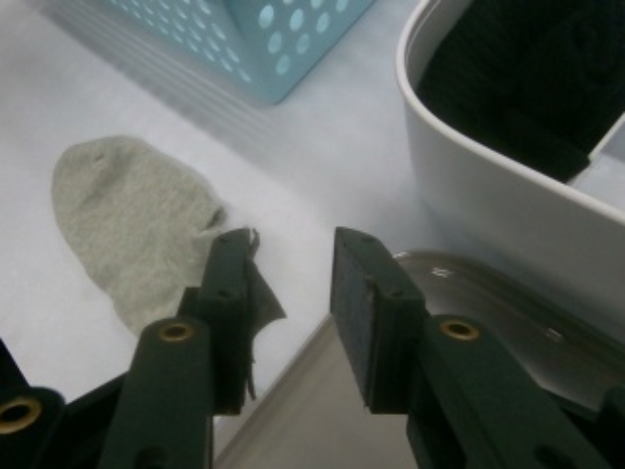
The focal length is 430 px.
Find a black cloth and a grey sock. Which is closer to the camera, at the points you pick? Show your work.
Black cloth: at (540, 69), depth ~ 12.6 cm
Grey sock: at (137, 210), depth ~ 23.6 cm
Compare the depths: 12.6 < 23.6
Closer: black cloth
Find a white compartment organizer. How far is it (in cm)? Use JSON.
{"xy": [583, 247], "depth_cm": 11.2}
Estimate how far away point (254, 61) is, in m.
0.198
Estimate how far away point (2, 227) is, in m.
0.269
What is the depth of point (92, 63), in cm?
29.7
